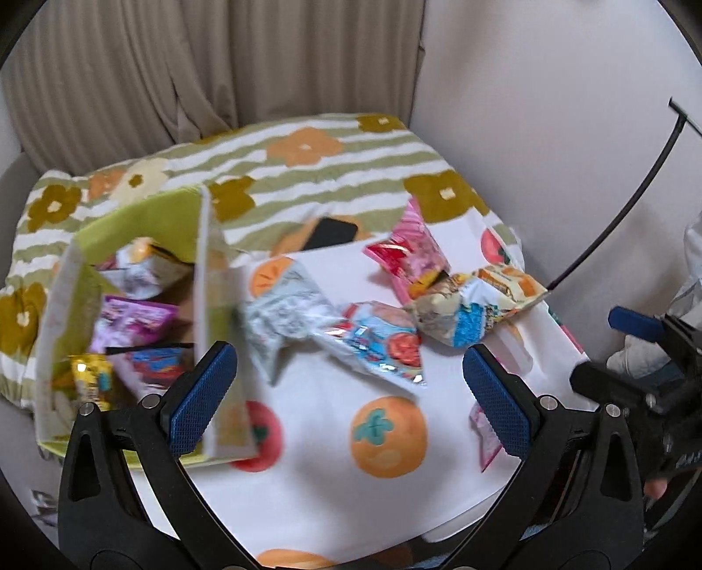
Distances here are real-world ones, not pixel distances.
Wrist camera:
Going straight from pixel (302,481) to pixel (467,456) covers 193 millimetres.
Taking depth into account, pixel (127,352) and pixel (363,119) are 1251 millimetres apart.
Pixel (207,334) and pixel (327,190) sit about 694 millimetres from each other.
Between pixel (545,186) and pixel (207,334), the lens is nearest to pixel (207,334).
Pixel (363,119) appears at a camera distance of 1121 millimetres.
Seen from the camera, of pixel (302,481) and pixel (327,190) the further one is pixel (327,190).
